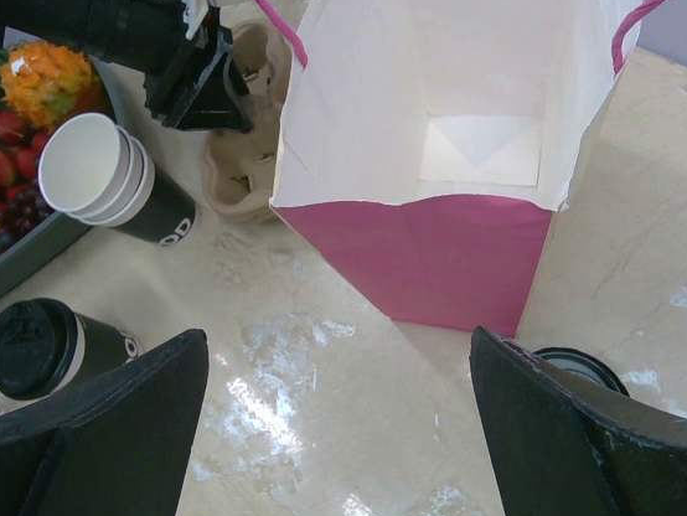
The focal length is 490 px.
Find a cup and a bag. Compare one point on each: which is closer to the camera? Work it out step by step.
Cup: at (47, 347), depth ≈ 39.8 cm
Bag: at (444, 111), depth ≈ 47.4 cm
Compare the depths: 39.8 < 47.4
Closer: cup
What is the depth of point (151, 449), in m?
0.106
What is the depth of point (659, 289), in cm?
38.5
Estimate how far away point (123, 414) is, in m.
0.093
